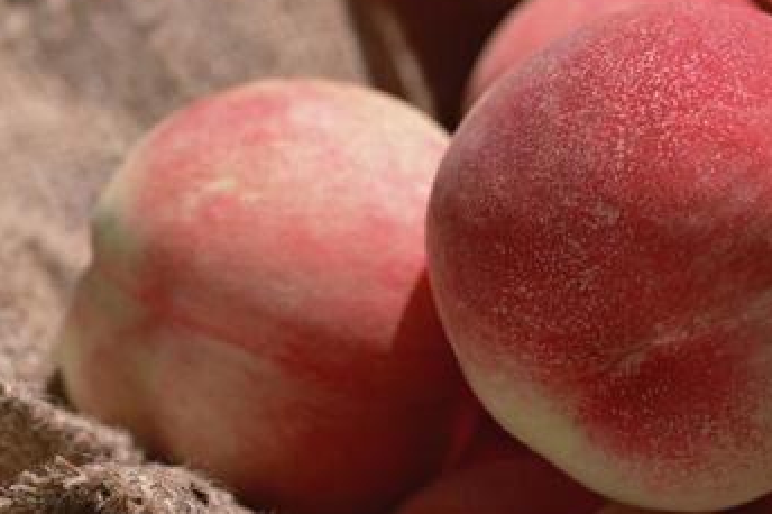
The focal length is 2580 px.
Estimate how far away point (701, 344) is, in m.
0.370
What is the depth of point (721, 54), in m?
0.379
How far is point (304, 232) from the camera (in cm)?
40.4
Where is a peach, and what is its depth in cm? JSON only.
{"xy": [674, 254], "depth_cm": 36.8}
